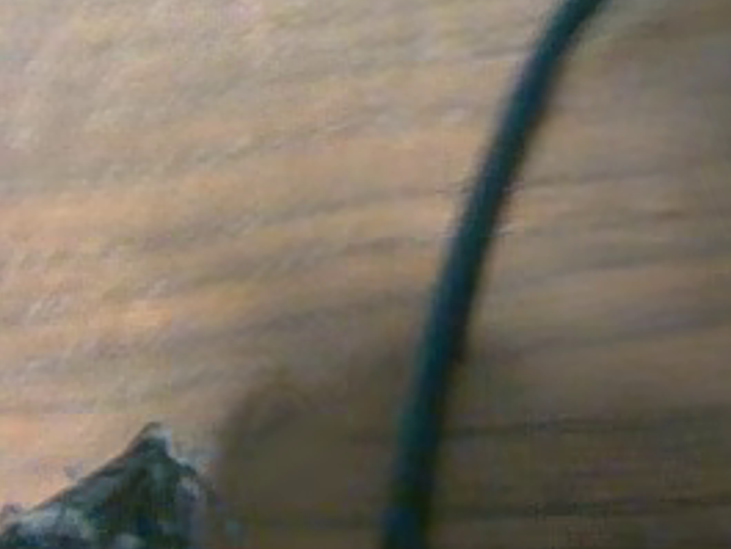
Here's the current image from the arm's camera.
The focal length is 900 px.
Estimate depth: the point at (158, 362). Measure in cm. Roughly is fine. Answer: Approx. 12 centimetres.
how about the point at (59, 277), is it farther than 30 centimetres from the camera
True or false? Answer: False.
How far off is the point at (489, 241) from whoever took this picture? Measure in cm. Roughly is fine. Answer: Approx. 12 centimetres.
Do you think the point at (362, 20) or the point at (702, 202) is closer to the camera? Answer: The point at (702, 202).
